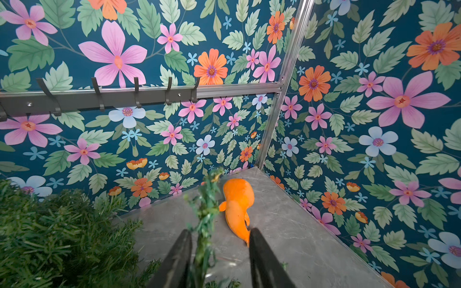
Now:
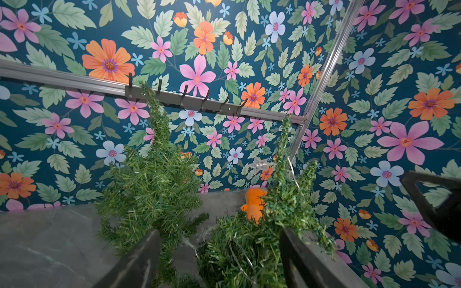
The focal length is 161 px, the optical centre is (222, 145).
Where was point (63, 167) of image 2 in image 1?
out of view
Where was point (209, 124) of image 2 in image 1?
[159, 119]
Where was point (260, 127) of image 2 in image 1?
[229, 106]
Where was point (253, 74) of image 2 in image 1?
[203, 38]
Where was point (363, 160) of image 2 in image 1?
[350, 127]
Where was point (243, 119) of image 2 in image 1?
[205, 101]
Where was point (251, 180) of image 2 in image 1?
[230, 165]
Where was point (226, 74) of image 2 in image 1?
[163, 45]
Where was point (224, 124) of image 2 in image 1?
[180, 114]
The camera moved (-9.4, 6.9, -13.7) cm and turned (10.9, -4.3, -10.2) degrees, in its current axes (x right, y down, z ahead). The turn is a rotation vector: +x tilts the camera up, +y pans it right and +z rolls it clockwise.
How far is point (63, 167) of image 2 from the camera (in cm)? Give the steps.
In image 1: out of view, so can't triangulate
Depth by eye ≈ 50.9 cm
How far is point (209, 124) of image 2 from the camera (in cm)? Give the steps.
In image 1: (159, 119)
Lens distortion: small
Without the rotation = (159, 119) rotated by (-10.9, 4.3, 10.2) degrees = (176, 141)
Shift in x = 176 - 209 = -33 px
Pixels from centre = 176 - 222 = -46 px
Depth = (focal length × move right - pixels from centre × move ahead) / shift = (161 × (-9.4) - (-46) × (-13.7)) / (-33) = (-1513.4 - 630.2) / (-33) = -2143.6 / (-33) = 65.0 cm
